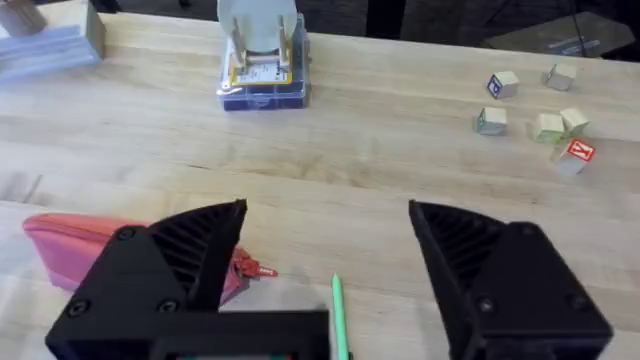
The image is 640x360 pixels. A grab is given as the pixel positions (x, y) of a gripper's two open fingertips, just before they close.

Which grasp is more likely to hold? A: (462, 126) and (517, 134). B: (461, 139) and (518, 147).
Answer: A

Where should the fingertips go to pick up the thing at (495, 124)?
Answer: [[462, 123], [515, 127]]

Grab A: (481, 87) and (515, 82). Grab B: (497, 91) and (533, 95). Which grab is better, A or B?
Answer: A

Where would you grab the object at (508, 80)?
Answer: [[483, 86], [519, 91]]

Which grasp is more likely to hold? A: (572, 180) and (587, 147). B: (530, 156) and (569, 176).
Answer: A

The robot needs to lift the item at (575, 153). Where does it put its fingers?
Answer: [[551, 148], [590, 169]]

